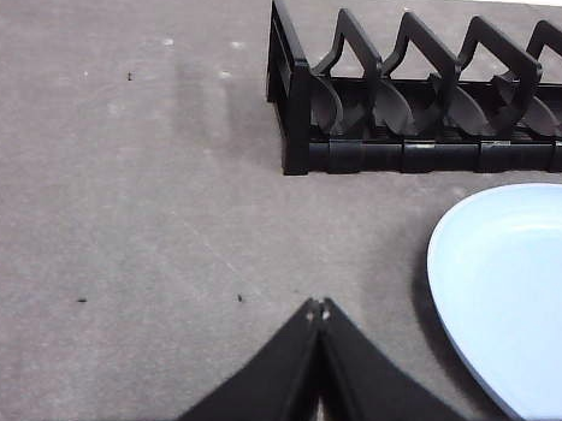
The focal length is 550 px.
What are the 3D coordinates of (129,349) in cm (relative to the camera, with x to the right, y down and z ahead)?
(-6.5, 6.0, 24.0)

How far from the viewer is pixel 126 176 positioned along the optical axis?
34.0 cm

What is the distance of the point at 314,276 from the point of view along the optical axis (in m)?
0.28

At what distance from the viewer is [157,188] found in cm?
33.4

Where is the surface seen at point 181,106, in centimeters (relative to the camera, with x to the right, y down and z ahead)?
(-7.5, -7.9, 41.9)

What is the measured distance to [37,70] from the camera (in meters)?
0.45

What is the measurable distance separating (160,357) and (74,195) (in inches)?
5.07

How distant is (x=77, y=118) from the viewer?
39.0 cm

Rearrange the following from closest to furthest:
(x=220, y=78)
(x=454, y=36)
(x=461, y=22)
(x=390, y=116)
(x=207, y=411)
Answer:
(x=207, y=411) → (x=390, y=116) → (x=220, y=78) → (x=454, y=36) → (x=461, y=22)

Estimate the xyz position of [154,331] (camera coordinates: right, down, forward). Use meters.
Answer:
(-0.056, 0.054, 0.249)

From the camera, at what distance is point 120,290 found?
26.7cm

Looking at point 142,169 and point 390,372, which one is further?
point 142,169

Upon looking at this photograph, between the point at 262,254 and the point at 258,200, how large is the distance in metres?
0.05

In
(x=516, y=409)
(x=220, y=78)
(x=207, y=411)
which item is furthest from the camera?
(x=220, y=78)

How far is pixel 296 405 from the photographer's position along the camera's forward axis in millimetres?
93

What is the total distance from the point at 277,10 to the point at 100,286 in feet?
0.76

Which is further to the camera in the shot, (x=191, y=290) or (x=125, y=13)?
(x=125, y=13)

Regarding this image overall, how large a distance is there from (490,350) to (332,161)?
0.523 ft

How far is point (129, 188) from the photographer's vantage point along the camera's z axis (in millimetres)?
332

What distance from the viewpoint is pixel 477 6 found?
0.71 m

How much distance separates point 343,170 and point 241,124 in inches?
3.55

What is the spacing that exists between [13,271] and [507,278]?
0.25m

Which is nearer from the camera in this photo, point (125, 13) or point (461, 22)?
point (125, 13)
